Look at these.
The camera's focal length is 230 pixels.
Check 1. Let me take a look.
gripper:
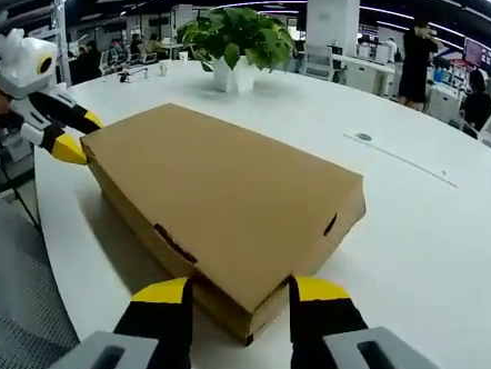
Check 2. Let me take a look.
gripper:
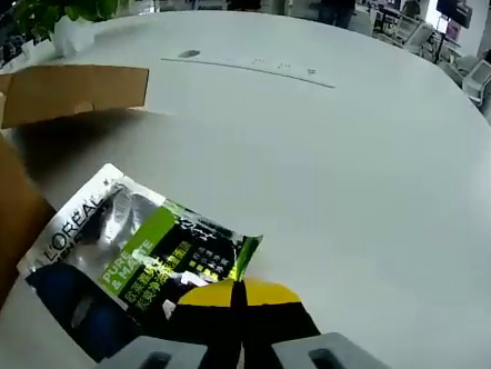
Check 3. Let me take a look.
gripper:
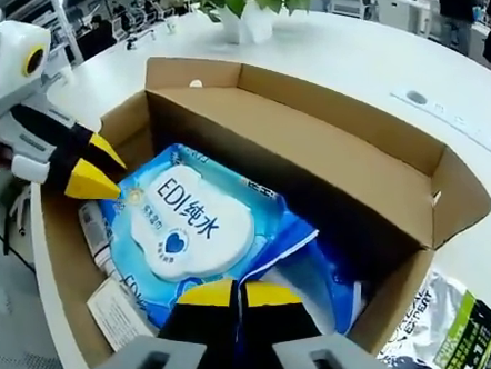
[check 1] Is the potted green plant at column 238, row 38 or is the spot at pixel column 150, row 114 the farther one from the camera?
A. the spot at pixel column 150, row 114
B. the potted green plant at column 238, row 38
B

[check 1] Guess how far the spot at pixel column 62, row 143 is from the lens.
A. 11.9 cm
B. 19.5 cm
B

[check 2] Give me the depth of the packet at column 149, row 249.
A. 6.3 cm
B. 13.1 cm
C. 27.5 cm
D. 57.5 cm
B

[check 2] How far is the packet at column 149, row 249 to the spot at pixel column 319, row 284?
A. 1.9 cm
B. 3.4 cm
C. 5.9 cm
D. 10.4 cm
D

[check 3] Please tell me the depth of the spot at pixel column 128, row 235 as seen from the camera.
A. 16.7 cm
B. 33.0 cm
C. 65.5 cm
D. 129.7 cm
A

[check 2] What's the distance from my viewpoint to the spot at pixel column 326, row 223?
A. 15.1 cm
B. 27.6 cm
A

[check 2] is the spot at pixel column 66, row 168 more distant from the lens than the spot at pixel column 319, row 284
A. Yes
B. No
A

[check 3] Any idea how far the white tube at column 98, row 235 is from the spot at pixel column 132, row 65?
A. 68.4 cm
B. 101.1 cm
A

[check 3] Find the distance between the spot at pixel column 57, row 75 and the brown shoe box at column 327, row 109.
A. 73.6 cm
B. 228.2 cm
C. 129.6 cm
B

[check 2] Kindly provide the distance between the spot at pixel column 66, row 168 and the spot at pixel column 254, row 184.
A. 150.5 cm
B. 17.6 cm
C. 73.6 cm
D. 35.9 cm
B

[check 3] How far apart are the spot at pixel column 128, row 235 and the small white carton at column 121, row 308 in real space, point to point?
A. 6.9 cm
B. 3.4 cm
A

